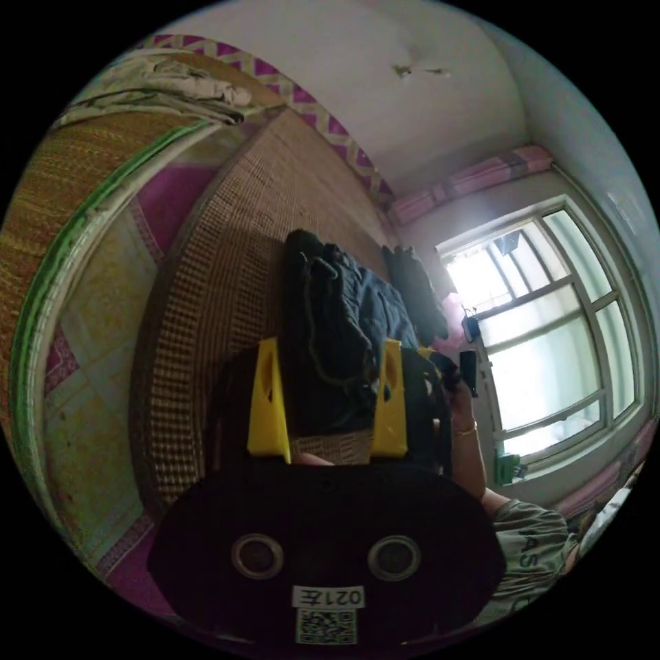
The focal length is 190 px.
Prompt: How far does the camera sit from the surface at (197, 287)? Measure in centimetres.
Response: Approximately 16.9 cm.

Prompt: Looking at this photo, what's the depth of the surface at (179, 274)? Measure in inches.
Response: Approximately 6.1 in.

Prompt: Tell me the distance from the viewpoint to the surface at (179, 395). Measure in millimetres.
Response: Approximately 128 mm.

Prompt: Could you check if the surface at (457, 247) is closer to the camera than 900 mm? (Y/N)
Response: N.

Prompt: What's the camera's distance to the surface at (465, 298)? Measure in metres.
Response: Approximately 1.782 m.

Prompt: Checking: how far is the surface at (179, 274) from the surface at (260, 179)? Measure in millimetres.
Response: Approximately 298 mm.

